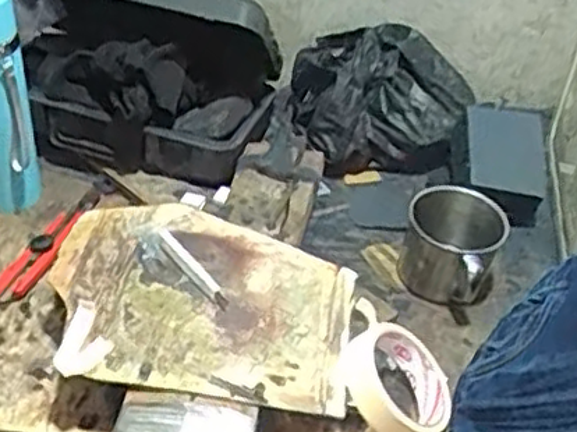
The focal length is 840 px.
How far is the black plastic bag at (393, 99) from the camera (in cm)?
89.2
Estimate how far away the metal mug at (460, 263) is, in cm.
74.6
